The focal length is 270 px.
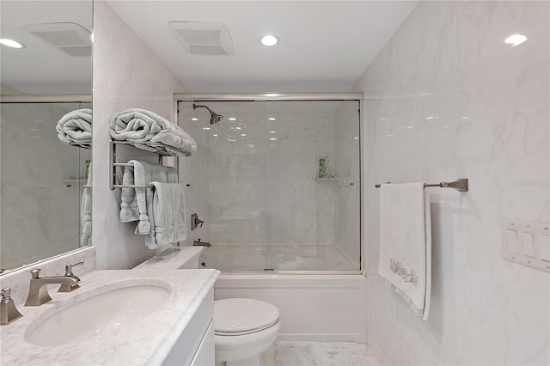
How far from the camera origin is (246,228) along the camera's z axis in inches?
95.1

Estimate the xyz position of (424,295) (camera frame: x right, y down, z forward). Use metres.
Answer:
(0.63, 0.47, 1.15)

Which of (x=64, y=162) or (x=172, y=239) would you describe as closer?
(x=64, y=162)

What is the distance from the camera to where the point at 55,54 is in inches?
41.2

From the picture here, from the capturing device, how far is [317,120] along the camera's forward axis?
2441 mm

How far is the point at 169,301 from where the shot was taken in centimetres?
83

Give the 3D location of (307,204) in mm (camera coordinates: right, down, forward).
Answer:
(290, 189, 2447)

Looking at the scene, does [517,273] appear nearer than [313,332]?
Yes

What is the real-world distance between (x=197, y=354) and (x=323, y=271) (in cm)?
155

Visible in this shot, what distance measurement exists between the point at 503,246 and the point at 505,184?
0.19 m

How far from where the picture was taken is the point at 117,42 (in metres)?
1.41

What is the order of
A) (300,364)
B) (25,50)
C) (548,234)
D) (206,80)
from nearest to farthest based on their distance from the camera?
1. (548,234)
2. (25,50)
3. (300,364)
4. (206,80)

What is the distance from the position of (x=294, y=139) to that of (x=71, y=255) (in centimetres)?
180

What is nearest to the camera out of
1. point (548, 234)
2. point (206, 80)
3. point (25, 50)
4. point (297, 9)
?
point (548, 234)

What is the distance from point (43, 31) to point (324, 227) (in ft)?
7.15

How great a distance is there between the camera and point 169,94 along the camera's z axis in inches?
83.9

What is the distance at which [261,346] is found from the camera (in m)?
1.54

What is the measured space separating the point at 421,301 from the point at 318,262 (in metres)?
1.24

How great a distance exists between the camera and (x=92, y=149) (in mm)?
1204

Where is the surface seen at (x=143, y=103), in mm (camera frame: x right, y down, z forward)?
(-816, -495, 1693)

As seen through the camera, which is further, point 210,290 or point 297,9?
point 297,9

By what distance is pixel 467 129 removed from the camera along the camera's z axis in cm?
98

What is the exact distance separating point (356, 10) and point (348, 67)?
676 mm
